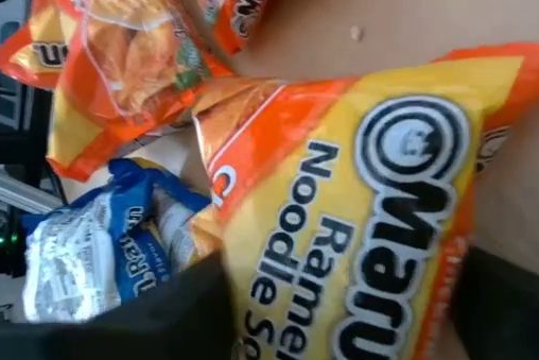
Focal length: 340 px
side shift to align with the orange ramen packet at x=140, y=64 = Left by 0.10 meters.
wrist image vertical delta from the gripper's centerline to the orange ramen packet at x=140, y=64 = Up by 0.06 meters.
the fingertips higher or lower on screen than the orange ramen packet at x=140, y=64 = Lower.
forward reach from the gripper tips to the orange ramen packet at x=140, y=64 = 0.08 meters.
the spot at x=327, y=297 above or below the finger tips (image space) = Below.
